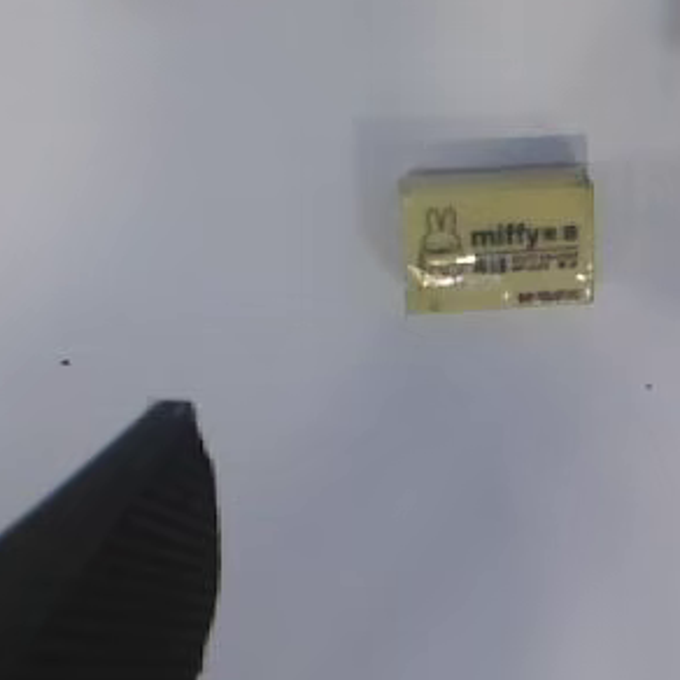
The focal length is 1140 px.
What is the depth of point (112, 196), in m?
0.189
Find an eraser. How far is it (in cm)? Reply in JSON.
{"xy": [492, 236], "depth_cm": 18.3}
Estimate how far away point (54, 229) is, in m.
0.190
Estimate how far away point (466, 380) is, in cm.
20.4
